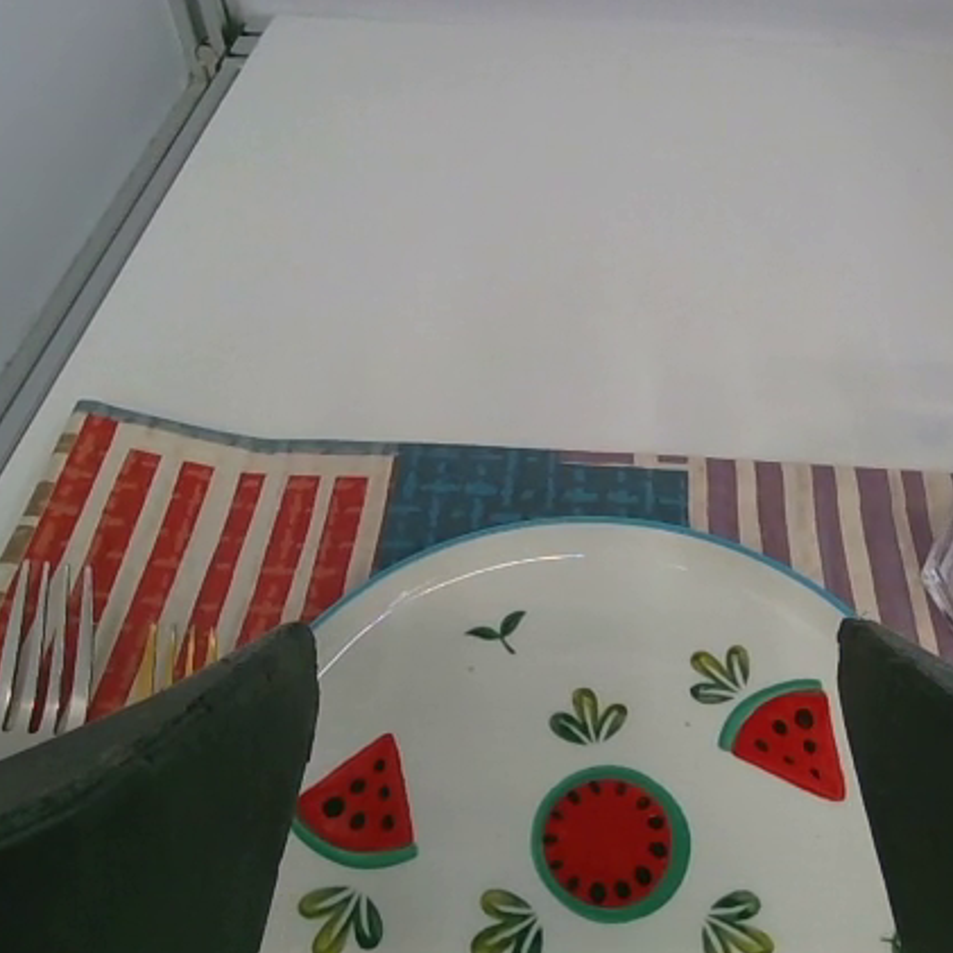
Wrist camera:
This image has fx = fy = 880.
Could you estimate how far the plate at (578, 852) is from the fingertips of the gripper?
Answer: 4.2 inches
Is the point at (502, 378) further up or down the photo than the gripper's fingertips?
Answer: up
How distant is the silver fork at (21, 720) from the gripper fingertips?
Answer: 7.6 inches
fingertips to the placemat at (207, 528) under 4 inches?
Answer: nope
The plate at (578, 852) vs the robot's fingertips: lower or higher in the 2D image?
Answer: lower
